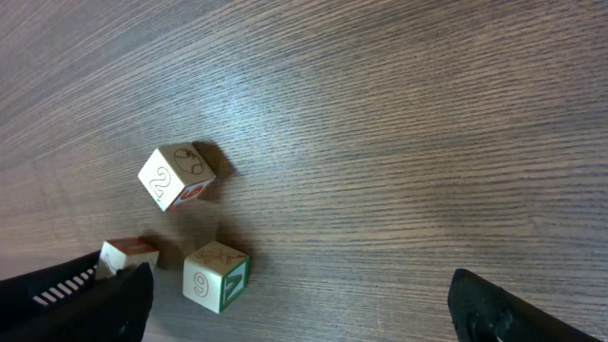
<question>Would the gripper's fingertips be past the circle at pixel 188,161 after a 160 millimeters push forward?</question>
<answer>yes</answer>
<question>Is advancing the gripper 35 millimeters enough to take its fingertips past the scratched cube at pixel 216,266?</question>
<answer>no</answer>
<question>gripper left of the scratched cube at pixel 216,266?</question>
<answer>no</answer>
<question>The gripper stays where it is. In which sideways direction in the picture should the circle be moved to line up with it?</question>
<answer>right</answer>
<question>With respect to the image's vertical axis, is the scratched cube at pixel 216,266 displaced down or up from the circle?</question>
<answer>down</answer>
